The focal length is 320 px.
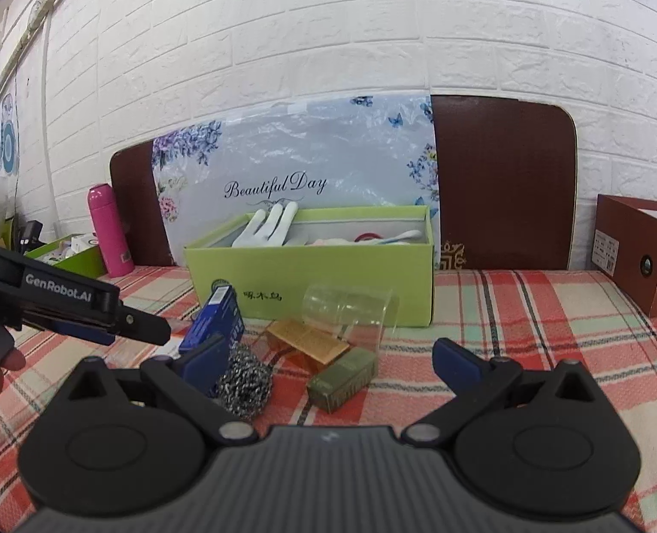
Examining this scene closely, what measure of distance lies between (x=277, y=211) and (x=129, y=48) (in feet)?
1.690

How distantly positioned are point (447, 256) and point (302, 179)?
0.777ft

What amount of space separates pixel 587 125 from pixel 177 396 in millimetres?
543

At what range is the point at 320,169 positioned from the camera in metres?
0.437

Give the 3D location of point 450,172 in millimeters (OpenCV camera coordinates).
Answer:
(163, -125, 392)

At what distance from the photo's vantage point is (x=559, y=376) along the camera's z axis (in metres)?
0.068

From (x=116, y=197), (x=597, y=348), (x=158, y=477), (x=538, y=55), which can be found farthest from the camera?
(x=116, y=197)

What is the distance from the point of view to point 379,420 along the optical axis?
8.36 inches

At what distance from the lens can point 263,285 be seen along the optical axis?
1.105 feet

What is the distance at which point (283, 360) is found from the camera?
28.9cm

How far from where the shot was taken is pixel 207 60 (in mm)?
437

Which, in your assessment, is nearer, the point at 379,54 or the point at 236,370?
the point at 236,370

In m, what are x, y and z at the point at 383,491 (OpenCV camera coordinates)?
(0.009, 0.036, 0.042)

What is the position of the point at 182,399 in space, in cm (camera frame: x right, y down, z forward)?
(-3.5, 3.2, 6.5)

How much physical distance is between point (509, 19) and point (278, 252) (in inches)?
18.07

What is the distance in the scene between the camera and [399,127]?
388 mm

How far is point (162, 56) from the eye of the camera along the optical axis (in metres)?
0.451

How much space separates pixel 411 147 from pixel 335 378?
0.311 metres

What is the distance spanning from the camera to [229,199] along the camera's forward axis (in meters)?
0.494

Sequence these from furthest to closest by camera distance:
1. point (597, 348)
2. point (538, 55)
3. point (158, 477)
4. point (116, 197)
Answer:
1. point (116, 197)
2. point (538, 55)
3. point (597, 348)
4. point (158, 477)

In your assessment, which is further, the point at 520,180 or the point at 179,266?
the point at 179,266

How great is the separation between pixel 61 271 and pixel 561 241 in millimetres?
529
